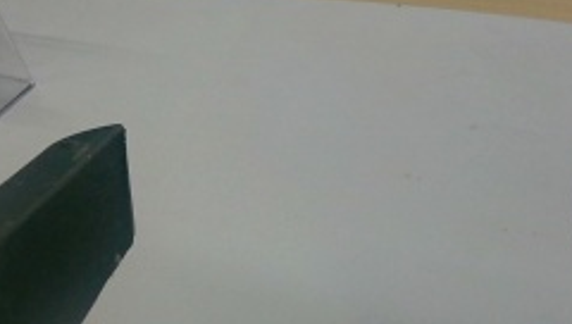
Tell me which of the point at [179, 101] and the point at [153, 215] sits nearer to the lens.
(A) the point at [153, 215]
(B) the point at [179, 101]
A
For this image, determine the depth of the point at [568, 67].
(A) 179 mm
(B) 300 mm
B
which one is more distant the point at [170, 270] or the point at [96, 225]
(A) the point at [96, 225]
(B) the point at [170, 270]
B
